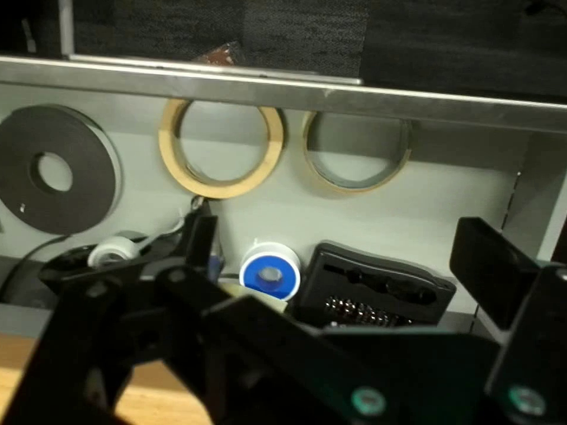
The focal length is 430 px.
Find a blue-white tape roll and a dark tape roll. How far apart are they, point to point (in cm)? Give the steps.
Blue-white tape roll: pixel (269, 272), depth: about 40.6 cm
Dark tape roll: pixel (43, 128), depth: about 37.8 cm
Offset across the image: about 23.6 cm
Depth offset = 40.6 - 37.8 = 2.8 cm
Distance = sqrt(offset across the image^2 + depth offset^2) = sqrt(23.6^2 + 2.8^2) = 23.8 cm
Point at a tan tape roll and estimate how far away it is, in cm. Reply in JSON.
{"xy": [219, 189], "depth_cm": 39.0}
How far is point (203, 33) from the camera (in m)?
1.16
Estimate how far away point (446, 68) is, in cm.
116.4
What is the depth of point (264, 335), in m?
0.09
